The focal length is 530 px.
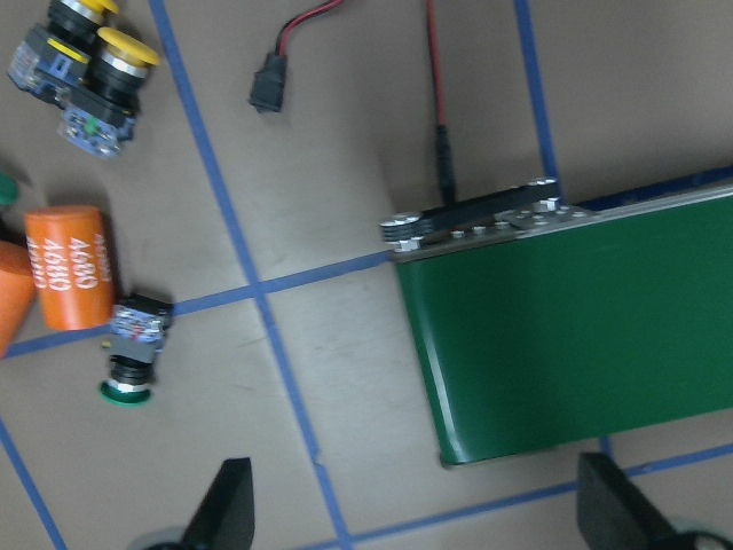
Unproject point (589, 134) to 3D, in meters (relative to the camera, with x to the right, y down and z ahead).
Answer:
(0.161, -0.104, 0.388)

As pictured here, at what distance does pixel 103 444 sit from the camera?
0.442 meters

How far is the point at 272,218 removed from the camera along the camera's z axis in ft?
1.305

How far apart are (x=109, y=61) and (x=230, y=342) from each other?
8.46 inches

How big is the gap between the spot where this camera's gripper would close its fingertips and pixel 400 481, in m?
0.321

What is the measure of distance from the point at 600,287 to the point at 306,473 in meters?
0.282

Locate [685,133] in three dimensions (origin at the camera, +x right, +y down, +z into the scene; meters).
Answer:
(0.233, -0.106, 0.390)

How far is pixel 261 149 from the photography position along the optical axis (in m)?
0.385

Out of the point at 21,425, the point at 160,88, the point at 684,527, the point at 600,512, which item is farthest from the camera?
the point at 684,527

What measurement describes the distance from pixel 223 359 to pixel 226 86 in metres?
0.207

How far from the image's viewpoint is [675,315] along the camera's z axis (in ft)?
1.149

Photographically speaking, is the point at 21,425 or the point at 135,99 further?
the point at 21,425

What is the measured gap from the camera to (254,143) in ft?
1.260

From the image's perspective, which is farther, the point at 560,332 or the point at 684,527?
the point at 684,527

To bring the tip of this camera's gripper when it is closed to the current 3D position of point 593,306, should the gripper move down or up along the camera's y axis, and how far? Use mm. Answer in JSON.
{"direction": "up", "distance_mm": 38}

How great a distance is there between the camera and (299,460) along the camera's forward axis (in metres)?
0.450

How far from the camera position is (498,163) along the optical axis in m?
0.391

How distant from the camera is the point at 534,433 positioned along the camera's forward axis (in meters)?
0.366

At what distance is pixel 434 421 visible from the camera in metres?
0.366

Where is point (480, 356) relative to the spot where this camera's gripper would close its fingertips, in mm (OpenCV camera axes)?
(61, -5, 192)

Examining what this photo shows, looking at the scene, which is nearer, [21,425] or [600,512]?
[600,512]

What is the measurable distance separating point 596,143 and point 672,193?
72 millimetres

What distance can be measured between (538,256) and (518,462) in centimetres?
21.1

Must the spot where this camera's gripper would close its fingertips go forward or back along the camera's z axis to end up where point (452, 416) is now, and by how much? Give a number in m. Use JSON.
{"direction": "forward", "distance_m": 0.201}

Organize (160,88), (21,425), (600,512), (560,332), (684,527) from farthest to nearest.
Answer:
1. (684,527)
2. (21,425)
3. (160,88)
4. (560,332)
5. (600,512)

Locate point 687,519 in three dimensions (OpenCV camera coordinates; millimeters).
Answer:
(288, 219, 478)

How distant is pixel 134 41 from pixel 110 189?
0.107 meters
